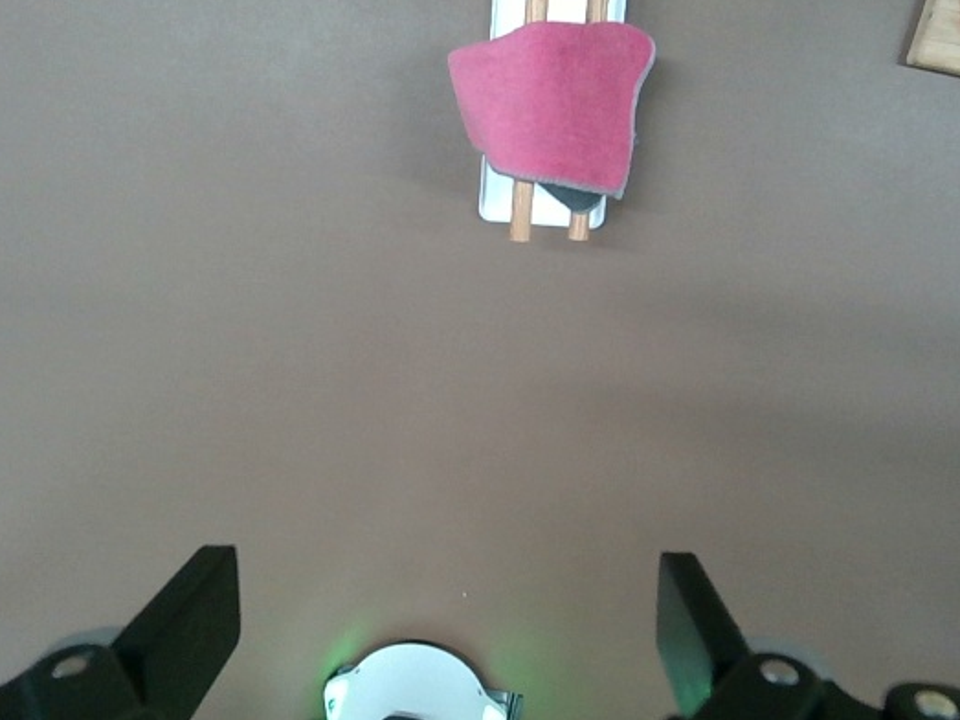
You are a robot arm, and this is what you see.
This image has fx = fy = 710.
[request] Determine the axial distance between the fingertips and the cloth @ 549,92. Use a full sentence.
[reply] Looking down the gripper's axis, the fingertips are behind the cloth @ 549,92 by 31.6 centimeters.
[request] How far above or below the gripper's pointing line is the cloth @ 549,92 in the wrist camera image? Use a full sentence.
[reply] Aligning the fingers with the cloth @ 549,92, as seen in the wrist camera, takes a vertical move of 18.5 centimeters up.
[request] Please say if the cloth @ 549,92 is on the left or right of the tool. Use a full sentence.
[reply] Relative to my fingers, the cloth @ 549,92 is on my right.
